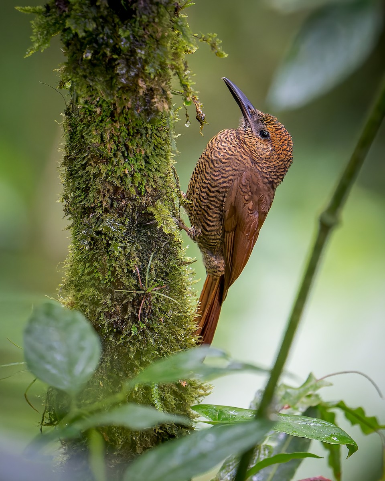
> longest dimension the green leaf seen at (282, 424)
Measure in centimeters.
It's about 12.7 cm long.
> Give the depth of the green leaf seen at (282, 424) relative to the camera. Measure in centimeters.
Close to 48.0 cm.
